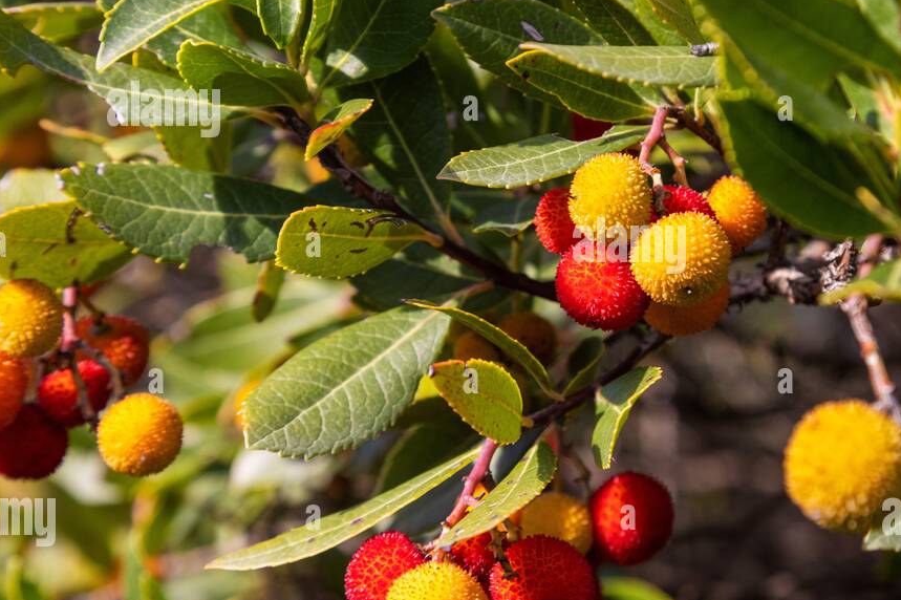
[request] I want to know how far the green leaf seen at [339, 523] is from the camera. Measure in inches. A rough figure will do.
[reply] 10 inches
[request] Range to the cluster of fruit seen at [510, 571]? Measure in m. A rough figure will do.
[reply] 0.27 meters
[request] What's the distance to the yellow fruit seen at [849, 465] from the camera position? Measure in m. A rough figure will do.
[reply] 0.25 meters
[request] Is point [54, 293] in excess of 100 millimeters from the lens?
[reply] yes
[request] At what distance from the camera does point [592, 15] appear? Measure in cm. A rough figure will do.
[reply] 28 centimeters
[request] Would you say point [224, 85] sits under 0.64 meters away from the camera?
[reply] yes
